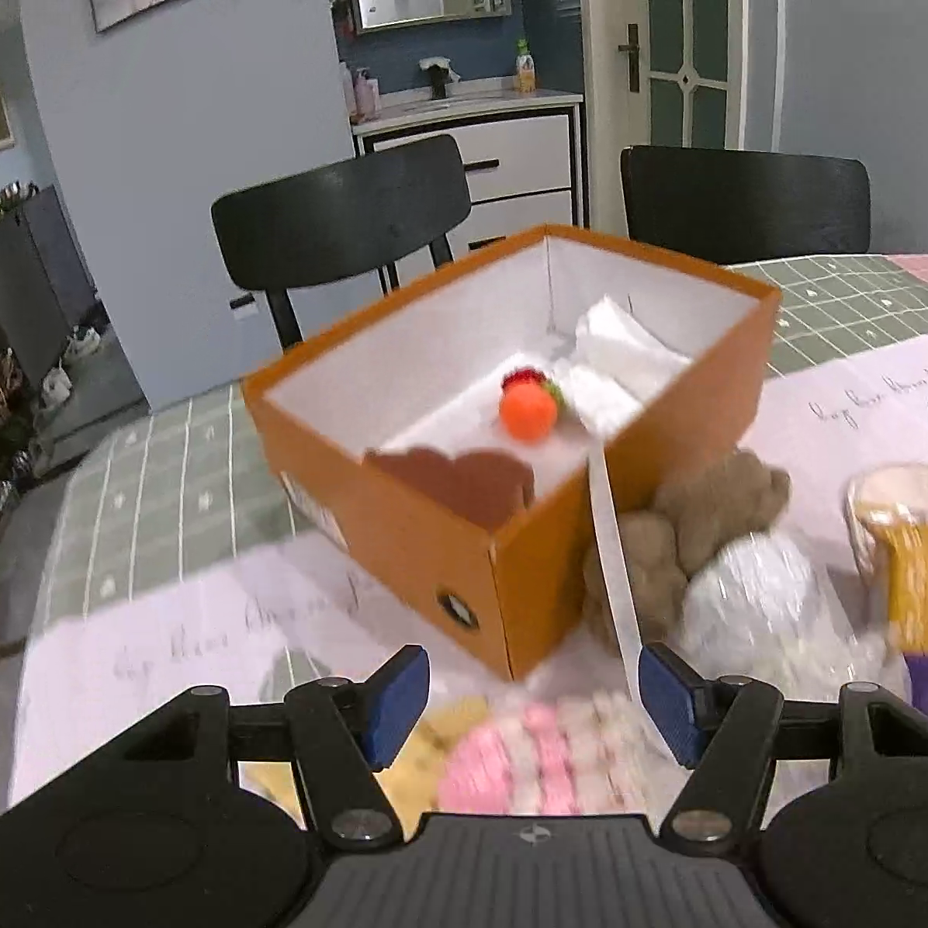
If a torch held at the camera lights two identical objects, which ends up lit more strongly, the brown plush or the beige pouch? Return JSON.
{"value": "the brown plush"}
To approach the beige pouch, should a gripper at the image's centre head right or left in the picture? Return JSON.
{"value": "right"}
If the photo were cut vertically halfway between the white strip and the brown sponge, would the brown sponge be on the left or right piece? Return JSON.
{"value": "left"}
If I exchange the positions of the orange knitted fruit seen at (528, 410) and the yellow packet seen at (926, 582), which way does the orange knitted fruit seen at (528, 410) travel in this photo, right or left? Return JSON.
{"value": "right"}
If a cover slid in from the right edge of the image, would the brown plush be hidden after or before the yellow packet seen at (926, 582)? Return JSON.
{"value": "after"}
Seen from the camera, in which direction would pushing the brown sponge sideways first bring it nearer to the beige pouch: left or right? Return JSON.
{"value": "right"}
